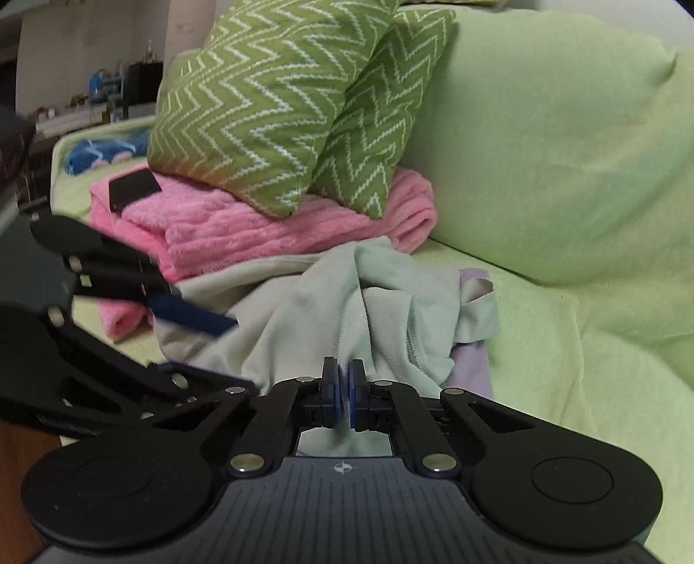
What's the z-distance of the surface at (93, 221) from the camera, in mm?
402 mm.

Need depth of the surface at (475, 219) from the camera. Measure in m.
0.453 m.

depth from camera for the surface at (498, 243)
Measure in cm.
45.0 cm.

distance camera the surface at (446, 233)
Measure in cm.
49.5 cm.

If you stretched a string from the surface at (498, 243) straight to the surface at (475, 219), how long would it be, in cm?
5.0 cm.

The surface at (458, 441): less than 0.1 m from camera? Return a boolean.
True

